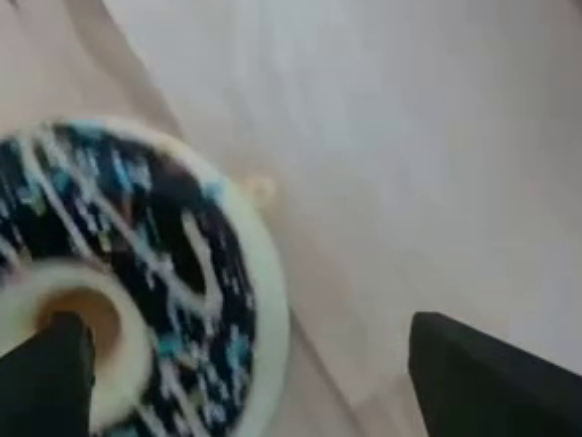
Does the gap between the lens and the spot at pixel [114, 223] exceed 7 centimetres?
yes
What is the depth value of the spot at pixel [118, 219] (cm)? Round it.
approximately 11 centimetres
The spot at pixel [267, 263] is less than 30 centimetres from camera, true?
yes
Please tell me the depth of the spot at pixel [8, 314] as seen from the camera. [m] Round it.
approximately 0.11 metres
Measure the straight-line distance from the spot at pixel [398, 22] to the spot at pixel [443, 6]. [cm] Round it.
approximately 1 centimetre
